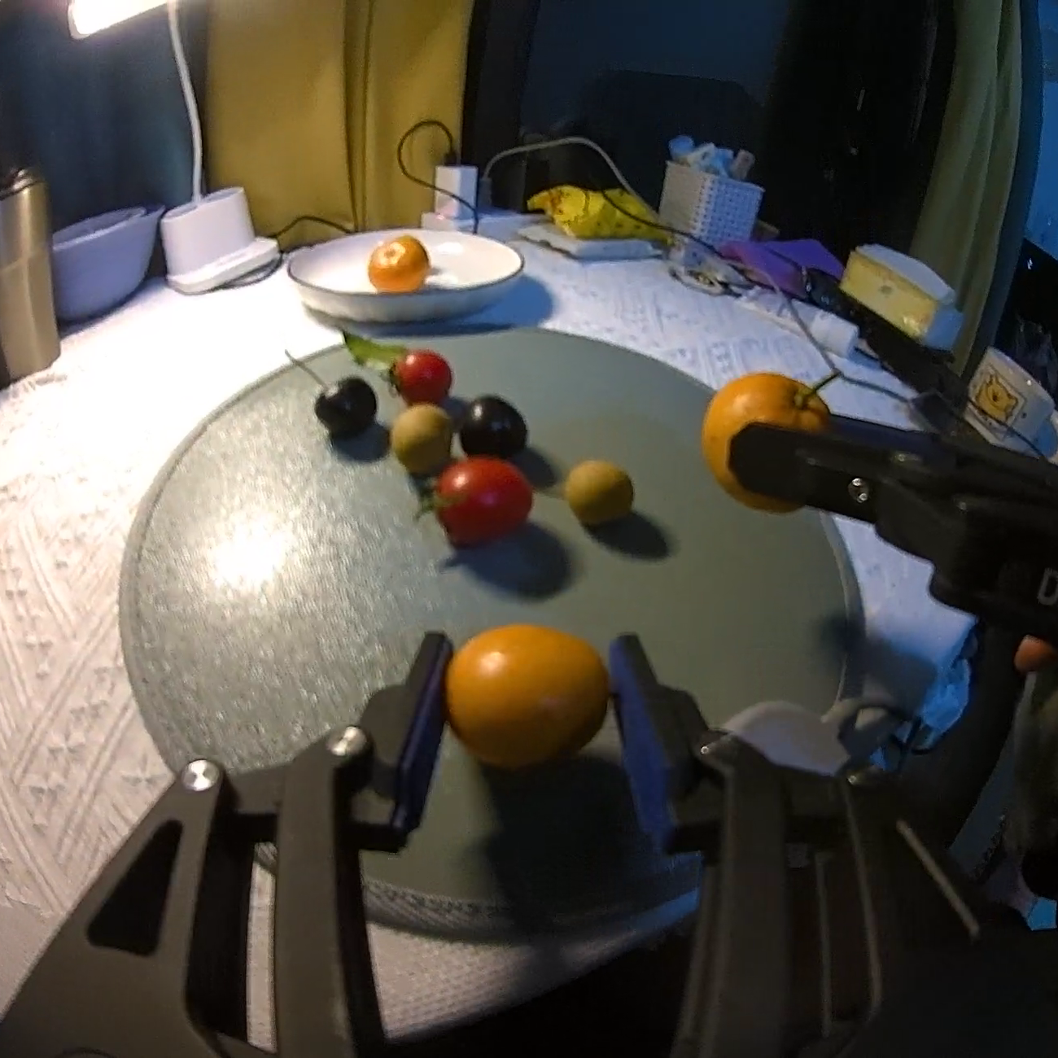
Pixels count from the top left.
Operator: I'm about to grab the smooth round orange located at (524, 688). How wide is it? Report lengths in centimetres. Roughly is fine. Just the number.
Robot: 4
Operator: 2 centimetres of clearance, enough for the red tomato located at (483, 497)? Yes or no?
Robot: No.
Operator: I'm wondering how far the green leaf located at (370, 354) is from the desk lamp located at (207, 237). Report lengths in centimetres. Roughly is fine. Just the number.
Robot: 28
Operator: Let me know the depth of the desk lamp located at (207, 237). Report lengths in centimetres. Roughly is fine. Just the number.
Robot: 33
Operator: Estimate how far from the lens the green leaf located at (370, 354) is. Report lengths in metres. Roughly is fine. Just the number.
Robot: 0.26
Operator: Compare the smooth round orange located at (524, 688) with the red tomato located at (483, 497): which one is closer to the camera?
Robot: smooth round orange
